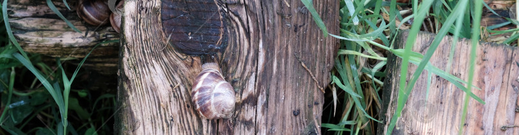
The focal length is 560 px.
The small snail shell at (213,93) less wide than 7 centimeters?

Yes

